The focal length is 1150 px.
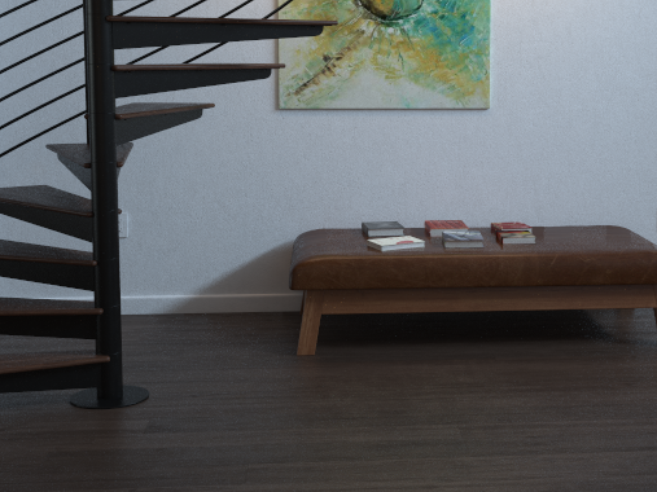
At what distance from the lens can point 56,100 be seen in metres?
5.35

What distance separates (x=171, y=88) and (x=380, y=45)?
1.53m

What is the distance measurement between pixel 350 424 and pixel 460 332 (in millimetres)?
1458

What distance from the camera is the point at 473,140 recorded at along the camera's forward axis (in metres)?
5.97

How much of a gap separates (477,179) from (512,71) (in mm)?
594

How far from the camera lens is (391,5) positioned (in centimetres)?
584

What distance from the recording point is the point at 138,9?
5.85 meters

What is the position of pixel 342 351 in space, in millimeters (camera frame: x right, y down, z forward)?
(68, 477, 5279)

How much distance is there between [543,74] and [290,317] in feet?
5.98

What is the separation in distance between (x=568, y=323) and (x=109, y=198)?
245 cm

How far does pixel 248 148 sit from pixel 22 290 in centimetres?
136

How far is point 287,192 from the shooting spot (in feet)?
19.7

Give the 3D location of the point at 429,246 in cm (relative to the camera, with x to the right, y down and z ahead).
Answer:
(47, 0, 535)

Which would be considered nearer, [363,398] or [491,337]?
[363,398]

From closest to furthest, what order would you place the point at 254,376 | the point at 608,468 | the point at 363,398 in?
the point at 608,468, the point at 363,398, the point at 254,376

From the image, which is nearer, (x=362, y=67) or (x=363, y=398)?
(x=363, y=398)

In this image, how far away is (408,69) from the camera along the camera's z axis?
5895 millimetres

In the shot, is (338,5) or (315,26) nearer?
(315,26)

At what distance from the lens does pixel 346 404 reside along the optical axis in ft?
14.8

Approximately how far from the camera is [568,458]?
12.6 feet

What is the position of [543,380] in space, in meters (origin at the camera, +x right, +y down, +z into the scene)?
(0.89, 0.56, 4.76)

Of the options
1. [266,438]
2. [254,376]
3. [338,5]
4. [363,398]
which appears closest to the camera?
[266,438]

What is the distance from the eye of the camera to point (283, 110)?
594 cm
